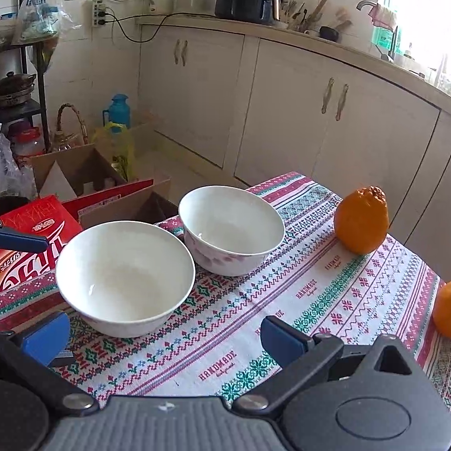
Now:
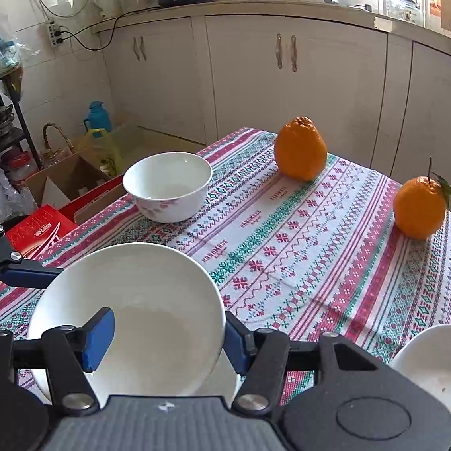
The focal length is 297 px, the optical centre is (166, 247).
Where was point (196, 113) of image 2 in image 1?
[221, 133]
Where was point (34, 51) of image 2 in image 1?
[76, 25]
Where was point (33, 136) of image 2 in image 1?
[48, 113]
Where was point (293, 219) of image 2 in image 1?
[347, 298]
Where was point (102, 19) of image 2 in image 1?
[150, 12]
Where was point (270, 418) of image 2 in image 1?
on the gripper
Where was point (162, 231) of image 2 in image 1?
[210, 282]
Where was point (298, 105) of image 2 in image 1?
[331, 155]
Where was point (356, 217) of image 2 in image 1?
[401, 307]
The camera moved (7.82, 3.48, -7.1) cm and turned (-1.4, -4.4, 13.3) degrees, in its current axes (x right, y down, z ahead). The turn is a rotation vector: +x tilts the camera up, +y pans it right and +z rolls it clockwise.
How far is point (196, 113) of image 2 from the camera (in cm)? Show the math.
Same point in image 1: (221, 133)
Lens distortion: too large to triangulate
Depth ~ 137.4 cm
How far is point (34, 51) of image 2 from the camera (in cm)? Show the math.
Same point in image 1: (76, 25)
Lens distortion: too large to triangulate
Depth ~ 97.2 cm
